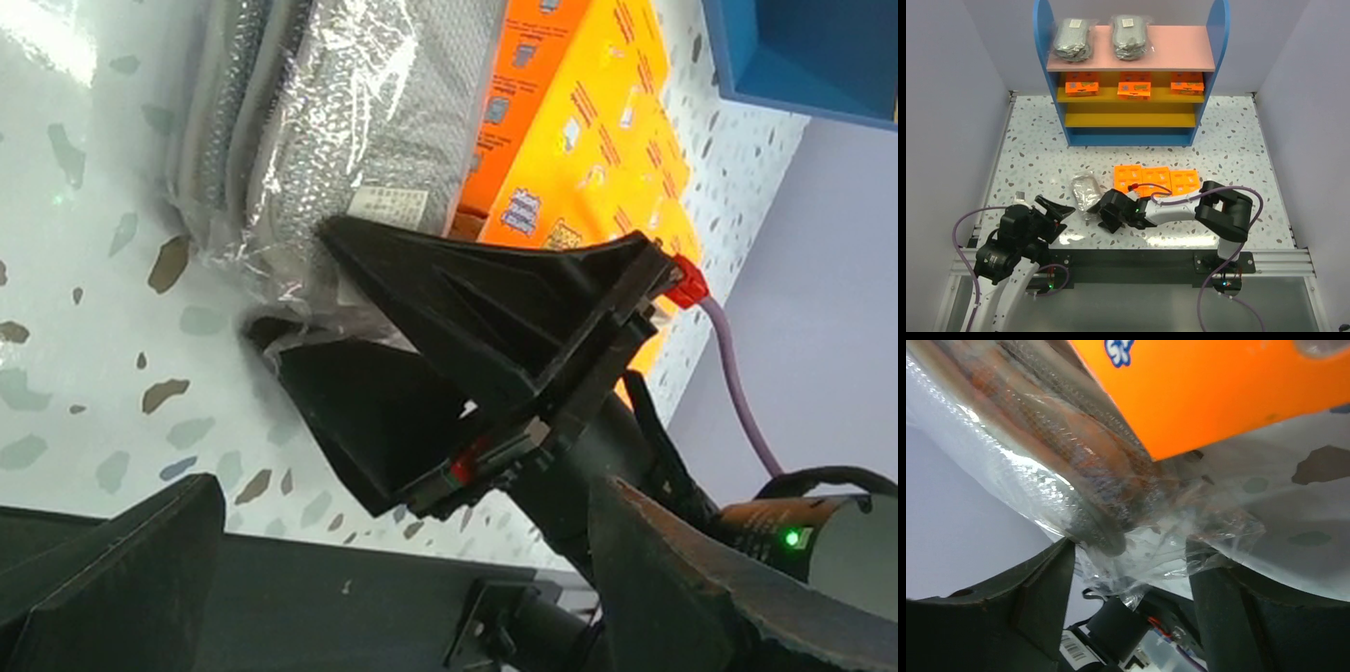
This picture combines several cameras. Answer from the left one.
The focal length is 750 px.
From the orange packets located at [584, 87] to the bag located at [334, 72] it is 16.8 centimeters.
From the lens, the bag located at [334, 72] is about 20.4 centimeters away.
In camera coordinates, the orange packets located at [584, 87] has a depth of 33.8 centimeters.
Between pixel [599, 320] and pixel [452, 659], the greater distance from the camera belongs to pixel [452, 659].
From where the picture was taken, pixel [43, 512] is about 23.7 centimeters away.
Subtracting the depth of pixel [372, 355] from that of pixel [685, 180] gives 20.0 centimeters.
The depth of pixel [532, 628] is 58.2 centimeters.
